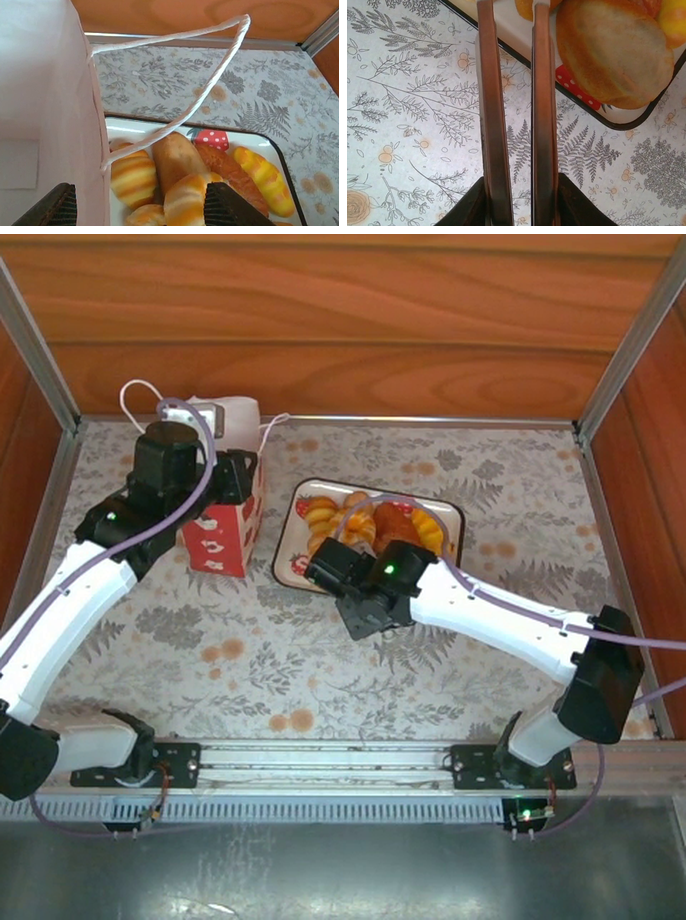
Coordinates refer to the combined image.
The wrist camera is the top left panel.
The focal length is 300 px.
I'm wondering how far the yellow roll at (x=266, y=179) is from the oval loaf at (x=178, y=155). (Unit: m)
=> Roughly 0.153 metres.
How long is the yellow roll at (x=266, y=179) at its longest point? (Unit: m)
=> Roughly 0.117 metres.
